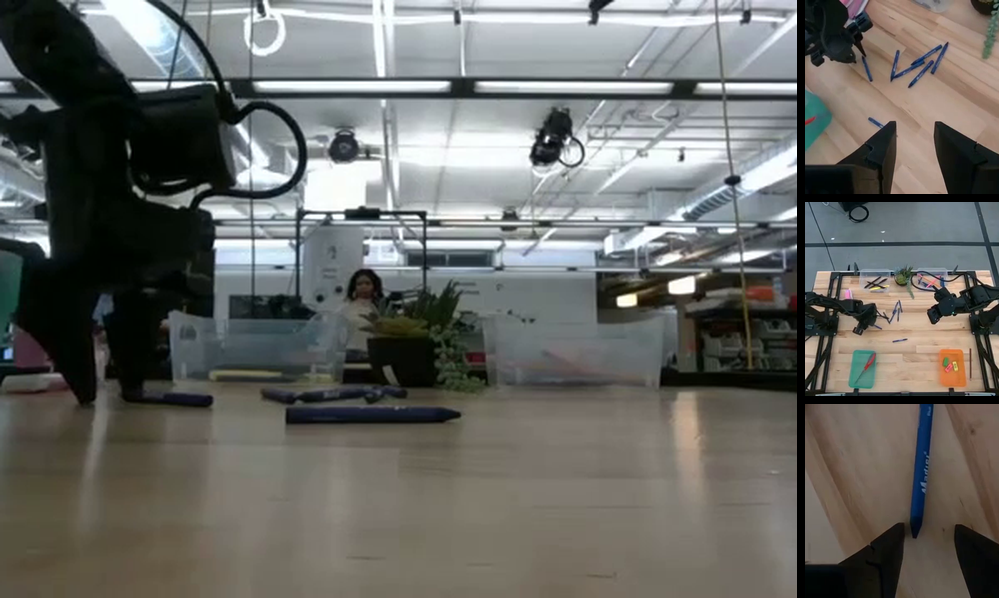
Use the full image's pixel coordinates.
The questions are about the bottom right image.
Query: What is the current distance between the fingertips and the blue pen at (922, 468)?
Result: 4.0 centimeters
